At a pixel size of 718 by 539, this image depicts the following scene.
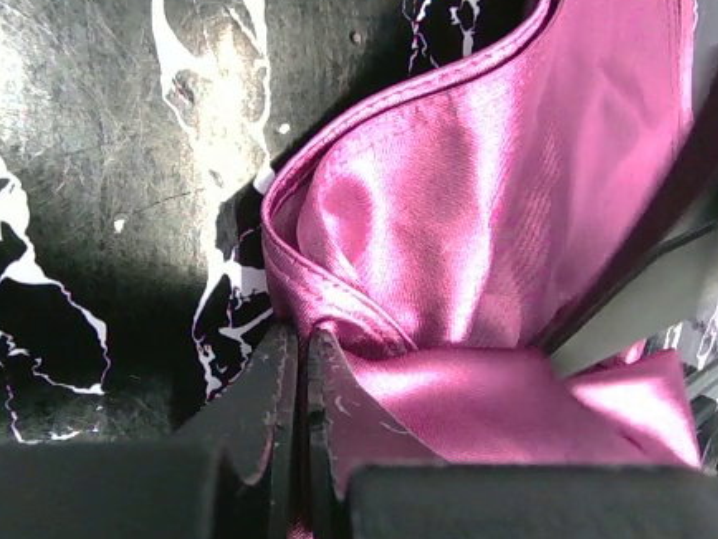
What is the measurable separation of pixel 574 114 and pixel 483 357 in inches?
3.42

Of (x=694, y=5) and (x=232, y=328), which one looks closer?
(x=232, y=328)

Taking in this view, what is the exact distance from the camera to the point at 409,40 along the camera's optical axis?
0.493 ft

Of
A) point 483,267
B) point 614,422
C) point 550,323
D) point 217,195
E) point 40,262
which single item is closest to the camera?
point 40,262

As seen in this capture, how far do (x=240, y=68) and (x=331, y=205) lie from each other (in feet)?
0.128

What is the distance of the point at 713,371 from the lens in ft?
1.441

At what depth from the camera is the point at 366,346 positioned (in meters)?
0.161

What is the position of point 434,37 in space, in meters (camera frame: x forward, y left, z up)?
(0.156, -0.018, 0.056)

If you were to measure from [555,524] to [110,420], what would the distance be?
0.111 meters

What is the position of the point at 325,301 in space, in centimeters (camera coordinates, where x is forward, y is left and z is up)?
(14.5, 0.8, -0.7)

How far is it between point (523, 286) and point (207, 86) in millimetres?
134

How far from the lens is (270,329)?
14.1 cm

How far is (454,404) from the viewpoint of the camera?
0.569 feet

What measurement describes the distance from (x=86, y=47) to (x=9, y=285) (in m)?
0.042

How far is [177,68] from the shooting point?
0.370 feet

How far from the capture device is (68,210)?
107 millimetres

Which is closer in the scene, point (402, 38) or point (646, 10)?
point (402, 38)

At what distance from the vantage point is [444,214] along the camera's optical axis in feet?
0.560

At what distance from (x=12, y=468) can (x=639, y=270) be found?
0.572 ft

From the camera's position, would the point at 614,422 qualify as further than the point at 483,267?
Yes

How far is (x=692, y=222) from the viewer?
17.2cm

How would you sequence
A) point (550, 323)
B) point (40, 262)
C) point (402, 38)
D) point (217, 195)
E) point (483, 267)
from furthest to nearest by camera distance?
point (550, 323), point (483, 267), point (402, 38), point (217, 195), point (40, 262)

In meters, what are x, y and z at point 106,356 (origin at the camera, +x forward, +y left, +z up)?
(0.122, 0.049, -0.017)
